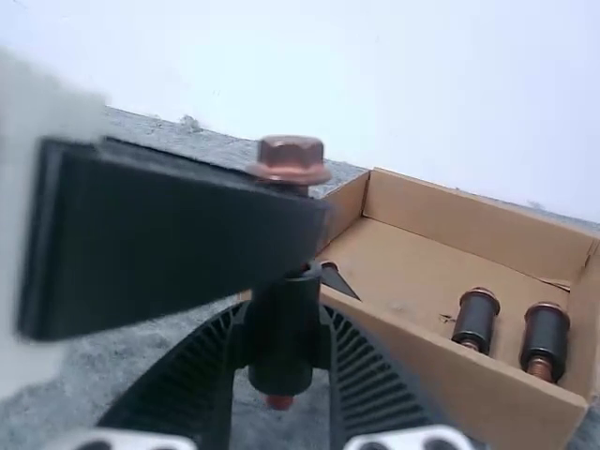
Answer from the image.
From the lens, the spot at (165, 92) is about five hundred thirty-four millimetres away.
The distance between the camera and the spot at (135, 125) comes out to five hundred twenty-six millimetres.
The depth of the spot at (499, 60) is three hundred sixty-six millimetres.
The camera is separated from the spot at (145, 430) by seventy-two millimetres.
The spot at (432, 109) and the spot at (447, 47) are fifty-five millimetres apart.
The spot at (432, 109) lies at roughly four hundred six millimetres from the camera.
